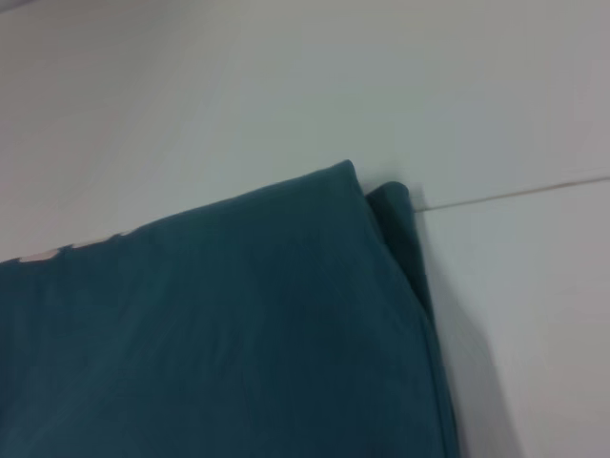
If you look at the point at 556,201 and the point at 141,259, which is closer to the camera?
the point at 556,201

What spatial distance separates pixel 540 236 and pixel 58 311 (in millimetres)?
313

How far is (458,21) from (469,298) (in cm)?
27.1

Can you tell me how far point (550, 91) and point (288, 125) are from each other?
0.19 meters

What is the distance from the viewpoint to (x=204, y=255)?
1.272 ft

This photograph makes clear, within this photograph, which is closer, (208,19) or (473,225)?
(473,225)

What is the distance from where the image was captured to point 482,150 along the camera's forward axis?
366 millimetres

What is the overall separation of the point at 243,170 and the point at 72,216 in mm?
151

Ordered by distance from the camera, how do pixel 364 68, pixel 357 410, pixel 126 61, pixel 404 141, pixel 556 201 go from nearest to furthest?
pixel 357 410 → pixel 556 201 → pixel 404 141 → pixel 364 68 → pixel 126 61

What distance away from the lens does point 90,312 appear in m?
0.39

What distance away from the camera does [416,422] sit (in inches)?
10.47

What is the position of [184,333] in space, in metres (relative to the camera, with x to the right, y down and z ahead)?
(-0.075, 0.061, 0.345)

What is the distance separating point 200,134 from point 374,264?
0.23 meters

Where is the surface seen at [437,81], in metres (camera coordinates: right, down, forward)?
(0.094, -0.111, 0.429)

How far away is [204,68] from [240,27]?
0.07 meters

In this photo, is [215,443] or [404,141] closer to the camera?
[215,443]

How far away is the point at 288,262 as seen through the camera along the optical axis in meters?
0.35

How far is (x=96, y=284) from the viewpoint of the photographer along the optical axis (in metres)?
0.41

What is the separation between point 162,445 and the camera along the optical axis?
299 mm

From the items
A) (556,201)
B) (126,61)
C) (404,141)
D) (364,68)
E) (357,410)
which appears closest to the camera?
(357,410)

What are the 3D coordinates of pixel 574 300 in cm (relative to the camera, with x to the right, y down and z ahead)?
(12.6, 3.3, 27.9)

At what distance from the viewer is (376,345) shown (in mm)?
295

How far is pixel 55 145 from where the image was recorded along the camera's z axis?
0.57 meters
